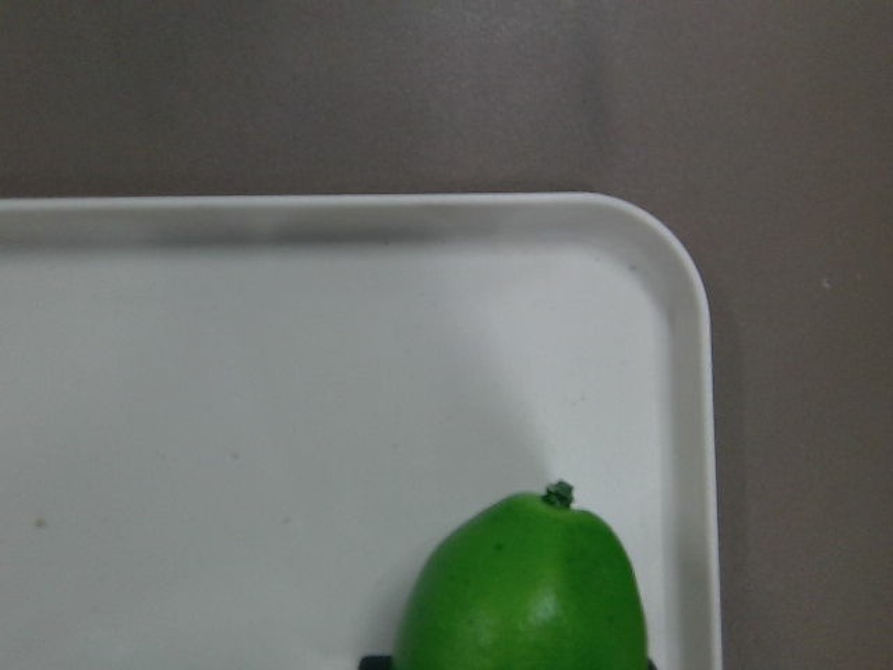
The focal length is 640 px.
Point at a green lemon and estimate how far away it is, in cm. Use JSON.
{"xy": [528, 589], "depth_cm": 13.2}
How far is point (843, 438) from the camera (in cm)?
19.0
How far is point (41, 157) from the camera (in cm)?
16.1
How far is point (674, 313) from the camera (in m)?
0.177
